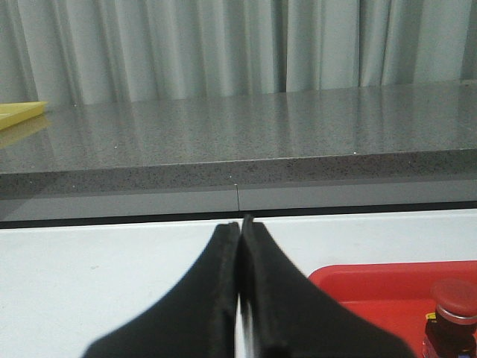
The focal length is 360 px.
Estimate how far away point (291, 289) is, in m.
0.076
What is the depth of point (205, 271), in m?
0.086
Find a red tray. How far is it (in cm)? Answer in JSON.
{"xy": [388, 294], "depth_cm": 37.8}
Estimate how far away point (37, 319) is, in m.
0.397
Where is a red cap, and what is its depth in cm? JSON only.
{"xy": [455, 294], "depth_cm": 26.9}
